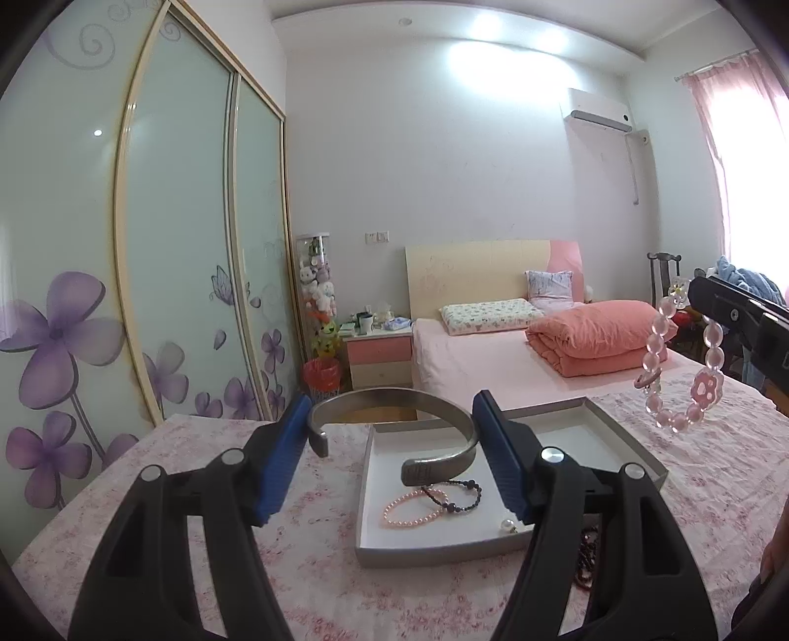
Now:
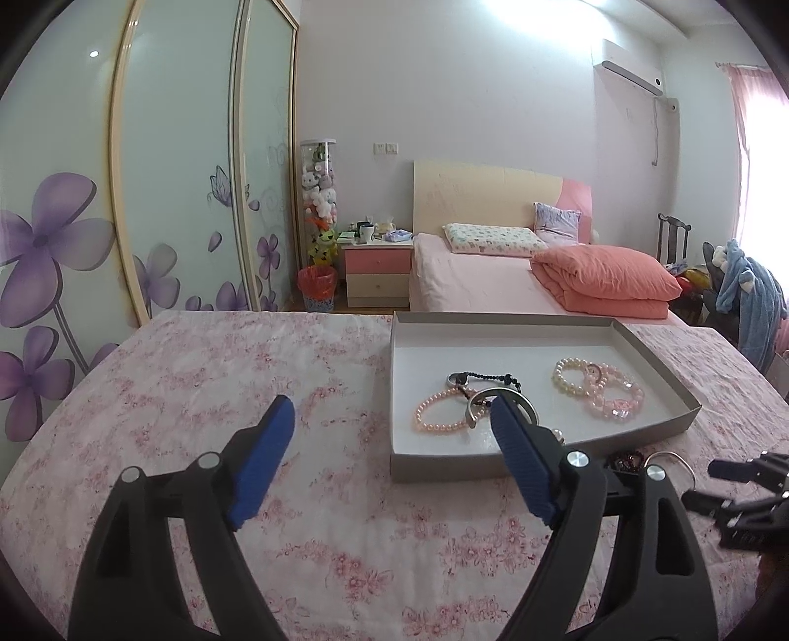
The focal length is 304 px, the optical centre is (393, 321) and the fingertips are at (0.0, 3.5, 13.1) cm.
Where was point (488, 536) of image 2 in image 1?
[438, 609]
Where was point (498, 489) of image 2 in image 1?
[452, 573]
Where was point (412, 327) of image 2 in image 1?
[388, 435]
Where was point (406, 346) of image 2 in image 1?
[382, 453]
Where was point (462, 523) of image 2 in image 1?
[416, 598]
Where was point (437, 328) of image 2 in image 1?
[411, 435]
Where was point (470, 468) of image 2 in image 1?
[427, 557]
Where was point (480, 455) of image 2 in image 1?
[435, 548]
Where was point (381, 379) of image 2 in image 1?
[358, 484]
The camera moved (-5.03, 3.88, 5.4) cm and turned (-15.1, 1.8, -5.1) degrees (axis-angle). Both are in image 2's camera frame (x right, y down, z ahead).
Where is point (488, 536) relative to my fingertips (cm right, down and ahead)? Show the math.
Match in image 1: (438, 609)
Lens distortion: too large to triangulate
Depth ~ 15.2 cm
Right of the camera ~ 6.1 cm
Down from the camera ~ 13.8 cm
Offset = (right, down, depth) - fingertips = (6.1, 13.8, 15.2) - (0.0, 3.5, 13.1) = (6.1, 10.3, 2.1) cm
If I closed now, would that point be between the fingertips? no
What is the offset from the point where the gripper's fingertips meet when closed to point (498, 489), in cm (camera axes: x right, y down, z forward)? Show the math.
Match in image 1: (452, 573)
Lens distortion: too large to triangulate
Depth ~ 18.5 cm
Right of the camera ~ 7.6 cm
Down from the camera ~ 12.1 cm
Offset = (right, down, depth) - fingertips = (7.6, 12.1, 18.5) - (0.0, 3.5, 13.1) = (7.6, 8.6, 5.4) cm
If I closed now, would that point be between the fingertips? no
